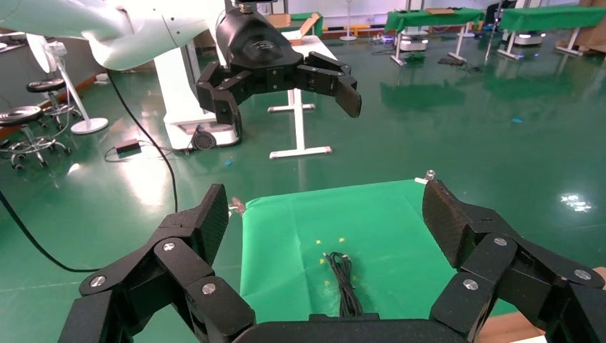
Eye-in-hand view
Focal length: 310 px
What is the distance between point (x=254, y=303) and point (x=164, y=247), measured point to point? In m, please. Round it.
Somewhere around 0.62 meters.
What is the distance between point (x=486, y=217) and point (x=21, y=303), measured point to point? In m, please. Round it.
Somewhere around 1.78 meters.
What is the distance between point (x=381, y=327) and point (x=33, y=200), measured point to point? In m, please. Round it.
Somewhere around 2.42 meters.
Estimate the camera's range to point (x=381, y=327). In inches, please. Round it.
3 inches, roughly.
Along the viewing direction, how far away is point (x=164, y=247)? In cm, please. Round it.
It's 10 centimeters away.
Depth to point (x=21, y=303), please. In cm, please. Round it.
Close to 128 centimeters.
